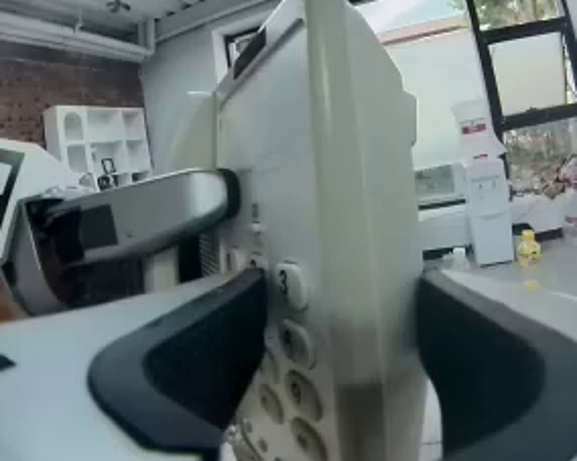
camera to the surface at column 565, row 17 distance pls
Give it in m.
Approximately 1.665 m.
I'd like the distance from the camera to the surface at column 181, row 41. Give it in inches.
Roughly 119.9 in.
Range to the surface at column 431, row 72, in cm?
I'd estimate 245.5 cm.
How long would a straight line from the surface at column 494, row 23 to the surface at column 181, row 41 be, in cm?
Around 346.7 cm, point to point.
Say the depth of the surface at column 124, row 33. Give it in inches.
I'd estimate 120.3 in.
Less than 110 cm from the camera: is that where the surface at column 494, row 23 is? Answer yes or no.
No.
